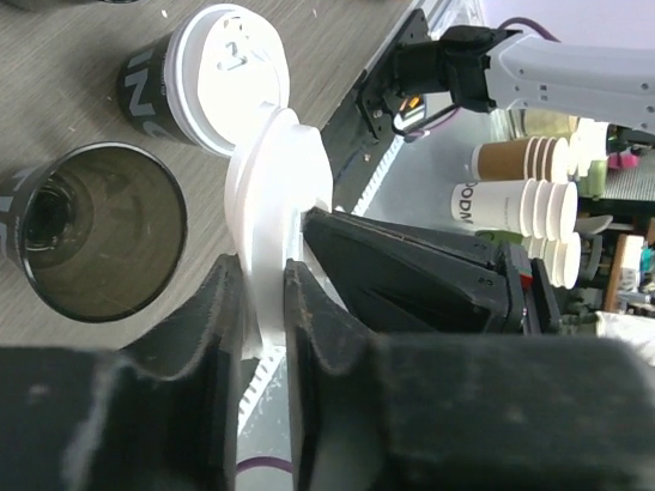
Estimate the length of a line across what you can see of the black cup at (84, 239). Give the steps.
Actual span: about 8.8 cm
Edge pixels: (18, 265), (184, 201)
Apparent span = sqrt((184 - 18)^2 + (265 - 201)^2) = 178 px
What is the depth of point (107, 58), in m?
0.318
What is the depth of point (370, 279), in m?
0.186
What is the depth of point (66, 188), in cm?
29.9
